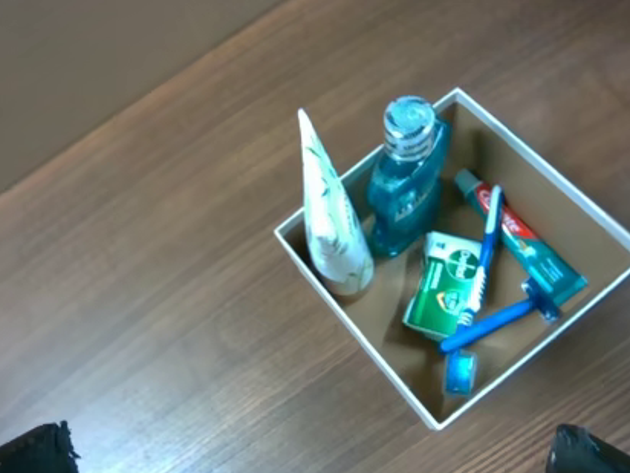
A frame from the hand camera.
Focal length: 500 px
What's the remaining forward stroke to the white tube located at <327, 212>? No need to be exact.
20 cm.
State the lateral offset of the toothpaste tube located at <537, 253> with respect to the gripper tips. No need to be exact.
19 cm to the right.
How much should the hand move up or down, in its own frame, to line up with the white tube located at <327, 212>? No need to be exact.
2 cm down.
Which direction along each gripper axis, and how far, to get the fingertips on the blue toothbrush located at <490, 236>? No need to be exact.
15 cm to the right / 9 cm down / 32 cm forward.
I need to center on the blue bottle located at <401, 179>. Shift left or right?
Right.
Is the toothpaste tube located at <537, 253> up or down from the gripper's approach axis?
Down.
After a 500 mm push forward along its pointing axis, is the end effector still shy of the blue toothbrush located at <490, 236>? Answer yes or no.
No.
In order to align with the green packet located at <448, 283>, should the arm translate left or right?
Right.
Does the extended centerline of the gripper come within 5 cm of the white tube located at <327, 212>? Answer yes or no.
Yes.
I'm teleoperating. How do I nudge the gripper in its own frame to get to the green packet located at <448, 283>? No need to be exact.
11 cm to the right / 12 cm down / 30 cm forward.
